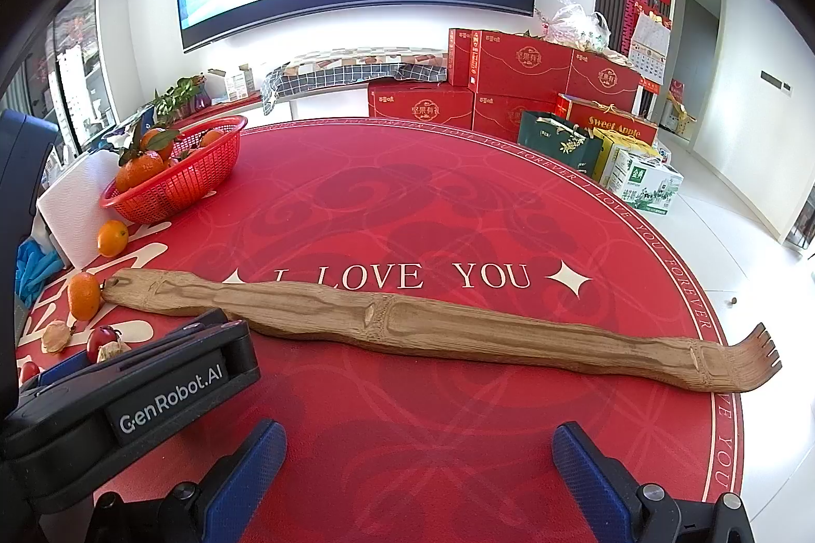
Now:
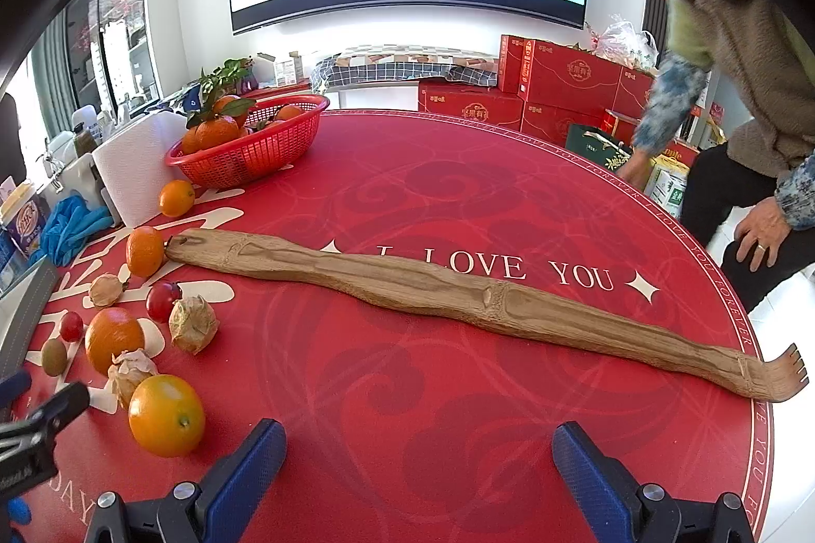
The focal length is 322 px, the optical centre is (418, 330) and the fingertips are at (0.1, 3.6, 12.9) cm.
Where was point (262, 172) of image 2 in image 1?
[185, 202]
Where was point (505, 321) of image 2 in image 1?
[385, 340]
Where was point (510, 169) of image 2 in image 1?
[427, 167]
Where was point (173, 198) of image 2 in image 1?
[108, 239]
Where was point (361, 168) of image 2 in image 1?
[276, 187]
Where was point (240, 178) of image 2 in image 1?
[166, 212]
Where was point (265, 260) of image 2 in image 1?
[175, 297]
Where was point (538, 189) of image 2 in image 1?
[454, 185]
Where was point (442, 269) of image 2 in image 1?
[328, 289]
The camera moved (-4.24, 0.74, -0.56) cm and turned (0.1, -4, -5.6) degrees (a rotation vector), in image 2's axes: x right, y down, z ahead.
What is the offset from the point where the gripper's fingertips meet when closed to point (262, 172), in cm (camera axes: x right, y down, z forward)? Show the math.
In image 1: (185, 202)
Lens distortion: too large to triangulate
Depth ~ 23.1 cm
Right of the camera ~ -13.5 cm
Down from the camera ~ -13.7 cm
Offset = (right, down, depth) - fingertips = (-13.5, -13.7, 23.1) - (0.1, 3.6, 12.9) = (-13.6, -17.3, 10.2) cm
Between the fingers? no
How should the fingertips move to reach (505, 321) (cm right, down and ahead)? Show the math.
In image 1: (385, 340)
Lens distortion: small
With the camera's turn undone = (385, 340) rotated by (-0.1, 4, 5.6) degrees = (407, 338)
Shift in x = 407 - 505 = -98 px
Pixels from centre = 407 - 418 = -11 px
Depth = (focal length * move right - pixels from centre * move ahead) / shift = (322 * (-4.24) - (-11) * (-0.56)) / (-98) = (-1365.28 - 6.16) / (-98) = -1371.44 / (-98) = 14.0 cm
Right of the camera = (x - centre x) * depth / focal length = (505 - 418) * 14.0 / 322 = 3.8 cm
Down from the camera = (y - centre y) * depth / focal length = (321 - 330) * 14.0 / 322 = -0.4 cm
Offset = (right, down, depth) - fingertips = (3.8, -0.4, 14.0) - (0.1, 3.6, 12.9) = (3.7, -4.0, 1.1) cm
Between the fingers? no
